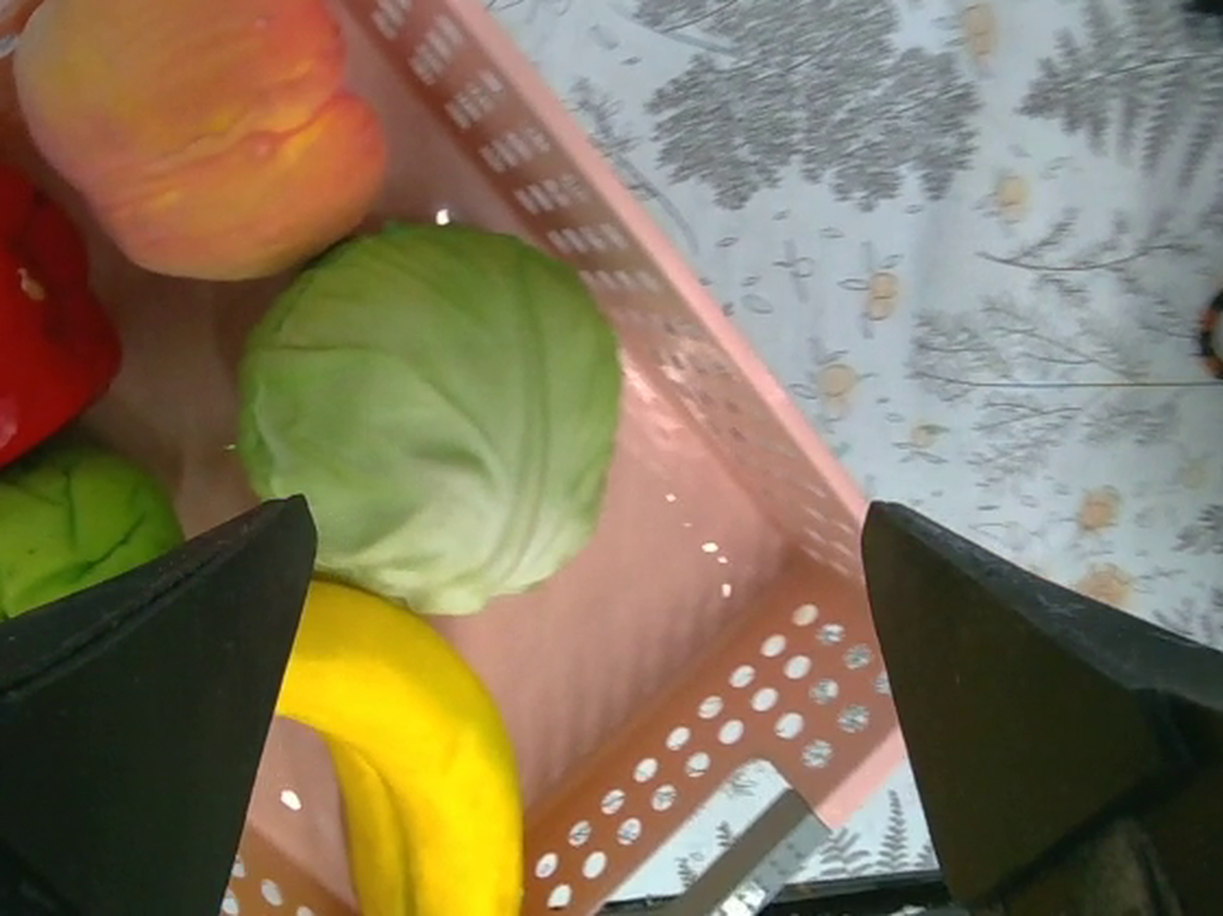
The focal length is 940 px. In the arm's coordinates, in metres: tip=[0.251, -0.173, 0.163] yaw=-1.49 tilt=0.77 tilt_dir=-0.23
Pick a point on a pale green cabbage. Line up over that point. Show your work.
Pale green cabbage: at (428, 369)
Where the gripper would land: (505, 447)
Error right in the picture: about -0.017 m
Error up in the picture: about 0.017 m
Picture right, in the arm's axes = (cos(yaw), sin(yaw)) = (cos(-1.49), sin(-1.49)) = (0.081, -0.997)
Picture up, in the arm's axes = (-sin(yaw), cos(yaw)) = (0.997, 0.081)
Move = error right * picture right + error up * picture up = -0.017 * (0.081, -0.997) + 0.017 * (0.997, 0.081) = (0.016, 0.018) m
Target = tip + move = (0.251, -0.173) + (0.016, 0.018) = (0.267, -0.155) m
Distance to move = sqrt(0.016^2 + 0.018^2) = 0.024 m
Lined up before the move (within 0.02 m)? 0.024 >= 0.02, so no
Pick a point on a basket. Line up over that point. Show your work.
Basket: at (679, 666)
Where the gripper would land: (505, 447)
Error right in the picture: about 0.077 m
Error up in the picture: about -0.098 m
Picture right, in the arm's axes = (cos(yaw), sin(yaw)) = (cos(-1.49), sin(-1.49)) = (0.081, -0.997)
Picture up, in the arm's axes = (-sin(yaw), cos(yaw)) = (0.997, 0.081)
Move = error right * picture right + error up * picture up = 0.077 * (0.081, -0.997) + (-0.098) * (0.997, 0.081) = (-0.091, -0.085) m
Target = tip + move = (0.251, -0.173) + (-0.091, -0.085) = (0.160, -0.258) m
Distance to move = sqrt((-0.091)^2 + (-0.085)^2) = 0.125 m
Lined up before the move (within 0.02 m)? 0.125 >= 0.02, so no
